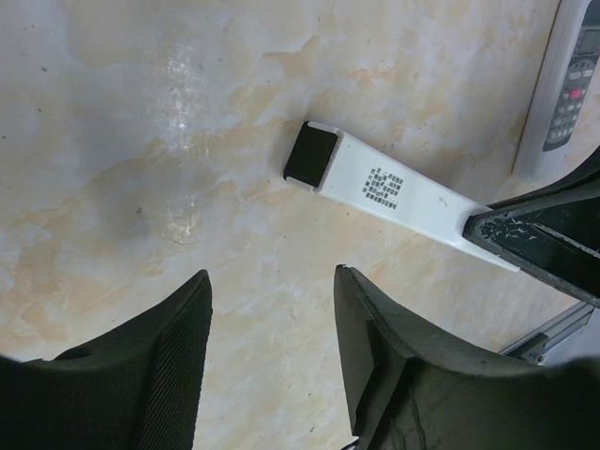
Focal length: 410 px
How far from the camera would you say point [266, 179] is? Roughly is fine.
7 inches
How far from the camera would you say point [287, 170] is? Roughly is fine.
7 inches
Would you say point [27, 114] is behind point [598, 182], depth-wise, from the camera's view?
no
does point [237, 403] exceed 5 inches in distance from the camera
yes
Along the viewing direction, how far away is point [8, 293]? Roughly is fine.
5 inches
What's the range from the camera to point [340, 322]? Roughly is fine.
6 inches
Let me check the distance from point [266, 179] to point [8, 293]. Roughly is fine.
4 inches
